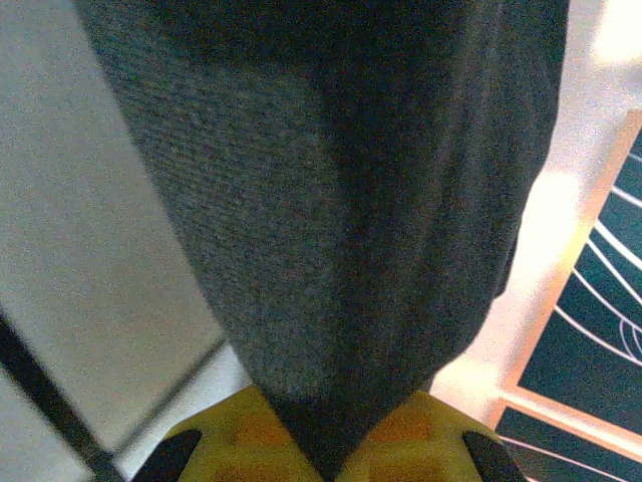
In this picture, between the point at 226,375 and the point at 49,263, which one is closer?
the point at 49,263

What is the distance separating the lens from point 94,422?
0.230 ft

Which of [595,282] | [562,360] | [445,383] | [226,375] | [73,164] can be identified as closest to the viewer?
[73,164]

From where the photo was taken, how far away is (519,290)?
1.248 feet

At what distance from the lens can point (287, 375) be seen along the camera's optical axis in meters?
0.06

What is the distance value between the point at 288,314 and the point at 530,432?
0.55 meters

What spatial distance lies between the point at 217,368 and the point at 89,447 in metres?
0.03

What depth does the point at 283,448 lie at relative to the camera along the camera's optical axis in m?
0.06

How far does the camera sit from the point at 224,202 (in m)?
0.05

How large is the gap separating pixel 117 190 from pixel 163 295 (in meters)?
0.02

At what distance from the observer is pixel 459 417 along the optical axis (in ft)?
0.23

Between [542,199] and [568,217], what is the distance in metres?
0.03

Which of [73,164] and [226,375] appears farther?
[226,375]

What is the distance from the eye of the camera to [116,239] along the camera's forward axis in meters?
0.06

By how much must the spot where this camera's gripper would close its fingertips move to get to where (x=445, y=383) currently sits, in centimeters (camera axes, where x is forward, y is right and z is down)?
(41.1, 16.1, 14.4)

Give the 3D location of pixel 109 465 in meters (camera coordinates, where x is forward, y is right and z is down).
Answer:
(0.076, -0.041, 0.043)

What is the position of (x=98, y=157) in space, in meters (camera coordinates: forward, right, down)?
(0.057, -0.032, -0.012)

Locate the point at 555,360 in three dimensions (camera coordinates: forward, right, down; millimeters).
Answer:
(407, 244, 122)

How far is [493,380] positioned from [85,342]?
0.49 metres

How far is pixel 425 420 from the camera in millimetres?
68

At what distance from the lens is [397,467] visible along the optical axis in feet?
0.19

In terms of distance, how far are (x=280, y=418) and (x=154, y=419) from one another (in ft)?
0.11

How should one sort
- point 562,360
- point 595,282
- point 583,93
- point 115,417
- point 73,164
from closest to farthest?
point 73,164 → point 115,417 → point 583,93 → point 595,282 → point 562,360

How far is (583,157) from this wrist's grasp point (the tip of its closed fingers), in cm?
29.4

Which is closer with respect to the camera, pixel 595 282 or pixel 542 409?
pixel 595 282

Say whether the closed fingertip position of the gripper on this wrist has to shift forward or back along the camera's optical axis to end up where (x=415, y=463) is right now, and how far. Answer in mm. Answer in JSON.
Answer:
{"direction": "back", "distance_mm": 35}

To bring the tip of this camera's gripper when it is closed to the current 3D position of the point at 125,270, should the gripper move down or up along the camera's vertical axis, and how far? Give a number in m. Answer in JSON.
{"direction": "up", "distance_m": 0.030}
